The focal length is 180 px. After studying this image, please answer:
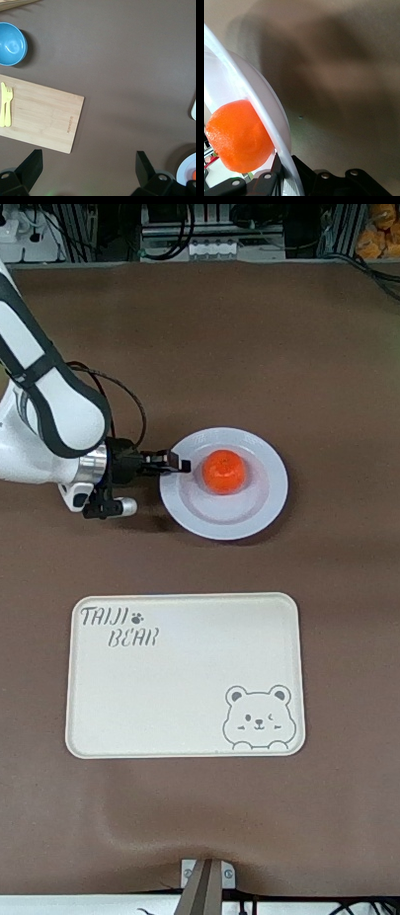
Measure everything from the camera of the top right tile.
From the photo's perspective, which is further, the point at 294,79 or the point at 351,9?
the point at 294,79

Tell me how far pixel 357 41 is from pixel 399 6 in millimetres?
29

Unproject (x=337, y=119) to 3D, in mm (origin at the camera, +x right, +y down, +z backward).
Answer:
(31, 19, -155)

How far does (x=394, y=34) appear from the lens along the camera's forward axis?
0.09 meters

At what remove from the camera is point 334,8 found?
11.1 cm

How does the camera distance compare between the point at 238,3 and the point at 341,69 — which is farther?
the point at 238,3

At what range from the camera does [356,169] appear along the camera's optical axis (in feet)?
0.37

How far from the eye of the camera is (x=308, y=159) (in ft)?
0.73

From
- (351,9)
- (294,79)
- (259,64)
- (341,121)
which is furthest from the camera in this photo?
(259,64)

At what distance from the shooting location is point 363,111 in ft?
0.43

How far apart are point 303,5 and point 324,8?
0.064 feet

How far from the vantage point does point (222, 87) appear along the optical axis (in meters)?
0.22

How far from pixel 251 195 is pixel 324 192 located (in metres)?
0.04

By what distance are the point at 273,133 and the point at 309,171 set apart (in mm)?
38

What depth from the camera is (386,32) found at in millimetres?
96

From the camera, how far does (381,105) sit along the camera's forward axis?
117 mm

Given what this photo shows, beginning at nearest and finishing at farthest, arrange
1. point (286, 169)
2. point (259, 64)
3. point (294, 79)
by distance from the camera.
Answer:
point (286, 169), point (294, 79), point (259, 64)

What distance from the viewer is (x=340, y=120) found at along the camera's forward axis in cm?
15.3

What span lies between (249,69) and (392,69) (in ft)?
0.33

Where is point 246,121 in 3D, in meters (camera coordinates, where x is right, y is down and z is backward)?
(-0.049, 0.020, -0.158)

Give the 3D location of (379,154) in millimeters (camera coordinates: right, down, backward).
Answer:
(59, 43, -138)

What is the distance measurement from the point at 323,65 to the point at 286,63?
0.149 feet

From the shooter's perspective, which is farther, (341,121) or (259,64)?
(259,64)
